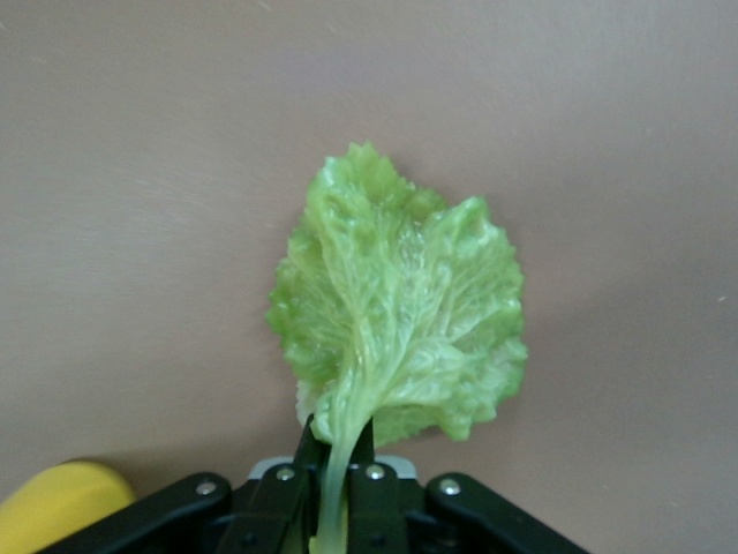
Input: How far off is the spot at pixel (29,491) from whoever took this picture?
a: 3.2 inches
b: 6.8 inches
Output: b
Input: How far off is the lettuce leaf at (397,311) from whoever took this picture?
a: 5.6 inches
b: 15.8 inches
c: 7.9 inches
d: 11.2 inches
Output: a
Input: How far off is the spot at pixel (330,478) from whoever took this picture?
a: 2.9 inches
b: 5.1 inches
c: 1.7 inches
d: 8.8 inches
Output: b
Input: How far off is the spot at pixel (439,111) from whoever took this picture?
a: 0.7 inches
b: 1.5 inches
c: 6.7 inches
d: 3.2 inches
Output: c
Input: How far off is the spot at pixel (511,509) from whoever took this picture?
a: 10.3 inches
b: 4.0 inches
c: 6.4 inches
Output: b
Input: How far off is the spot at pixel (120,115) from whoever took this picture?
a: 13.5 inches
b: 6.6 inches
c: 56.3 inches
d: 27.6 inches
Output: b
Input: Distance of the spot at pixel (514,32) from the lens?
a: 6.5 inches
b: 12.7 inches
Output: a
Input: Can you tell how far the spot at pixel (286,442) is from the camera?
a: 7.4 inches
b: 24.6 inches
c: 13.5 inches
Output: a
